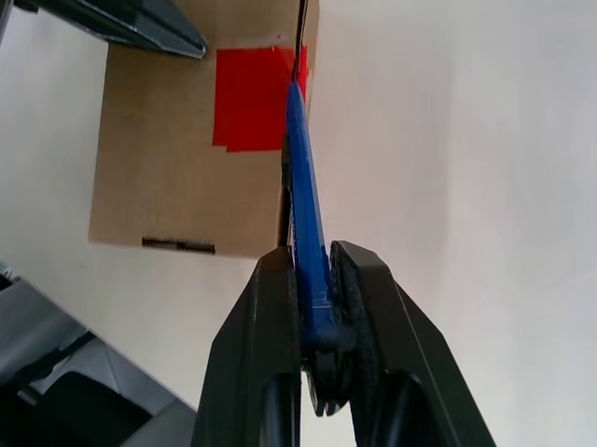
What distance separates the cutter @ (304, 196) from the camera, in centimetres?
9.5 centimetres
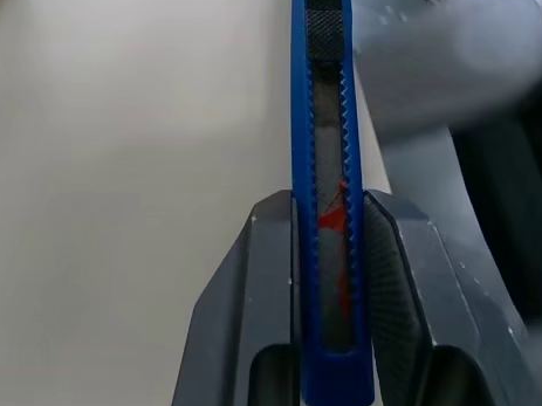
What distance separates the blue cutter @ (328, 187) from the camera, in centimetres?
9.5 centimetres
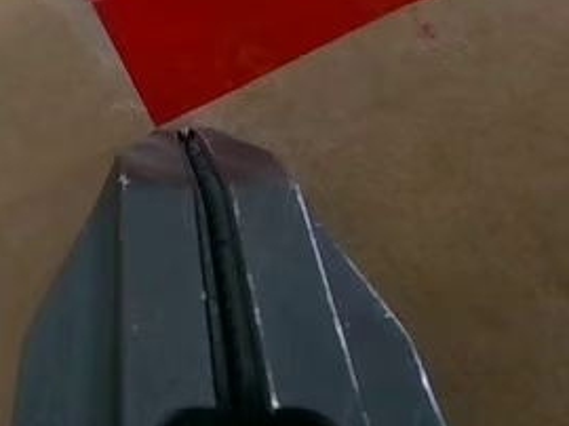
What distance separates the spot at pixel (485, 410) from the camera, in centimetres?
9.5 centimetres
